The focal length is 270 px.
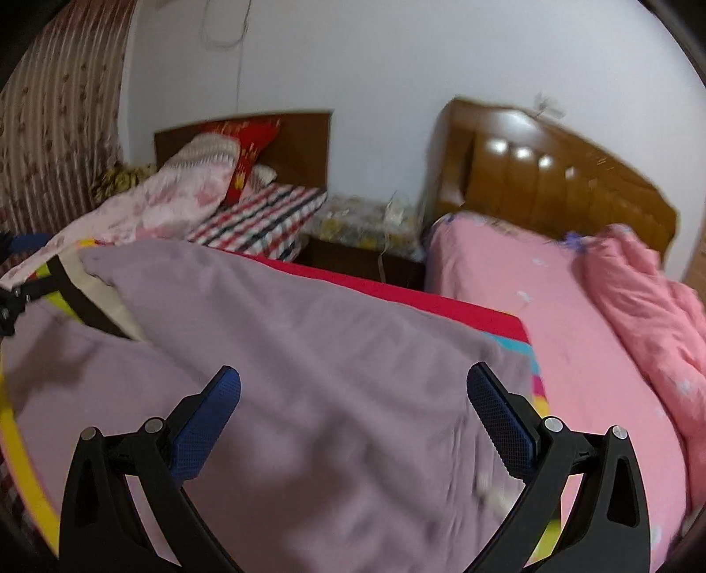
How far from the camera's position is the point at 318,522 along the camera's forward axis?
0.502ft

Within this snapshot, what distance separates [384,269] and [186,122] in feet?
5.703

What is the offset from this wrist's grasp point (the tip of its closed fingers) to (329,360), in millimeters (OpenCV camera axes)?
(-28, 38, 163)

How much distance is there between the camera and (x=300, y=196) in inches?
52.78

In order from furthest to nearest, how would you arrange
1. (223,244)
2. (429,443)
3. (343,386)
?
(223,244) → (343,386) → (429,443)

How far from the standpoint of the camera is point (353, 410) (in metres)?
0.226

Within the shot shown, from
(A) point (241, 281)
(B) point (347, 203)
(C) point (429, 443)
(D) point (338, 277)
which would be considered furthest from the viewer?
(B) point (347, 203)

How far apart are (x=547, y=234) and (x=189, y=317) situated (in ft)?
4.826

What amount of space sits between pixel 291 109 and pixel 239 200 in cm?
61.9

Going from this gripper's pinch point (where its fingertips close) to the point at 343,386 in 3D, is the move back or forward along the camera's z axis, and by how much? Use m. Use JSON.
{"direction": "forward", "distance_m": 0.122}

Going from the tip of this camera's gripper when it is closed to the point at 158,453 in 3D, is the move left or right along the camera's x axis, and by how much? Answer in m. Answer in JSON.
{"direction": "left", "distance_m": 0.055}

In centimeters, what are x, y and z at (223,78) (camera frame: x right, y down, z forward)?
(-83.8, -136.9, 118.5)

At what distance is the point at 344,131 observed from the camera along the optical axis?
1.281 m

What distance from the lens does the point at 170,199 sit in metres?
1.026

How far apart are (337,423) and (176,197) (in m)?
1.258

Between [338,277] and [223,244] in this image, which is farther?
[223,244]

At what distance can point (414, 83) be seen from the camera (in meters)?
1.050

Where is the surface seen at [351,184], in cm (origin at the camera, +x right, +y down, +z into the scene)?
(-1.8, -60.5, 144.4)

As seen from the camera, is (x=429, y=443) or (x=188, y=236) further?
(x=188, y=236)

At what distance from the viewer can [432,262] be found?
37.57 inches

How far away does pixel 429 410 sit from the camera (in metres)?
0.251

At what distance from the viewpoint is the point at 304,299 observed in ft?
1.220

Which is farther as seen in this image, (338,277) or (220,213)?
(220,213)

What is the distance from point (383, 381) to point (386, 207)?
47.96 inches

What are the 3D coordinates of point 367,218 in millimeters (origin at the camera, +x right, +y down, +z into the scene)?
(58, -338, 1219)

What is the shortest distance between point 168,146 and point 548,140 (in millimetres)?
2455

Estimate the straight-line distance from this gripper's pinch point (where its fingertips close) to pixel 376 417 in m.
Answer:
0.121
